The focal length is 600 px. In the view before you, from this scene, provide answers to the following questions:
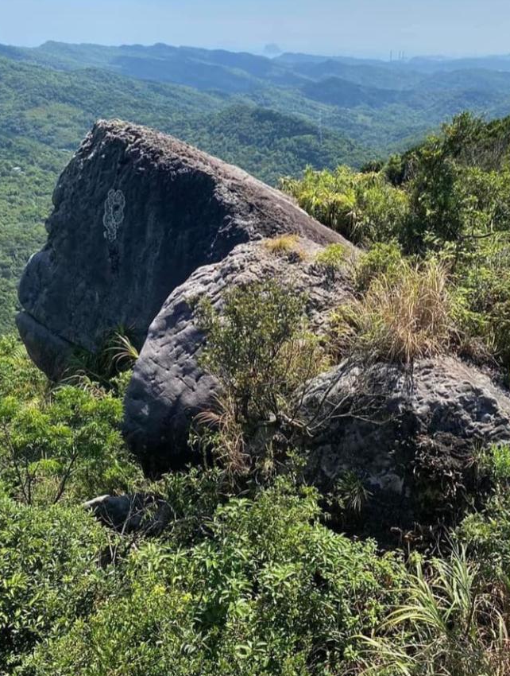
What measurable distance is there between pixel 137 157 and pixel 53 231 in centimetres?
319

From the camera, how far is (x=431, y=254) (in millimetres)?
6931

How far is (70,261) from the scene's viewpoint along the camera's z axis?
1226 cm

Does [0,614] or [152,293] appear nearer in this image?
[0,614]

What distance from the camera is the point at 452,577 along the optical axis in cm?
434

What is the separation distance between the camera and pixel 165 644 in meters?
3.80

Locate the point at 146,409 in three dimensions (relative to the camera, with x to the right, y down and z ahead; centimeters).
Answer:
(-122, 78, 696)

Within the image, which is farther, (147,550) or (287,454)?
(287,454)

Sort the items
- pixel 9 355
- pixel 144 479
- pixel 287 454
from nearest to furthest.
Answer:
pixel 287 454 < pixel 144 479 < pixel 9 355

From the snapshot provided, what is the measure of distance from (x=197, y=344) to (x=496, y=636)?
4188 millimetres

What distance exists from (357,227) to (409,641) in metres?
6.82

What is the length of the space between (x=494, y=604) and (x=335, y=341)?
123 inches

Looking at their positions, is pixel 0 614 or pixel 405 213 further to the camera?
pixel 405 213

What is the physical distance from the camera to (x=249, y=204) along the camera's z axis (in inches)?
372

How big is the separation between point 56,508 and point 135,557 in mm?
854

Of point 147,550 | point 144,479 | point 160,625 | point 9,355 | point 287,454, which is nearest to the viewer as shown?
point 160,625

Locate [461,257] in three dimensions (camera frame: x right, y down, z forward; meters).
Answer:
(2.52, -0.99, 7.22)

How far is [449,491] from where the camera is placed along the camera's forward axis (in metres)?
5.17

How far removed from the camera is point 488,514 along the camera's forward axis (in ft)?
15.9

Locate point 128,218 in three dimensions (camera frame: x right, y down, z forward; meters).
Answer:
(-2.29, -2.18, 10.84)

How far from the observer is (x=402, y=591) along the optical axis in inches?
182

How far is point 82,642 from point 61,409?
12.1ft

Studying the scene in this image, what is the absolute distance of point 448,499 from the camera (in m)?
5.17
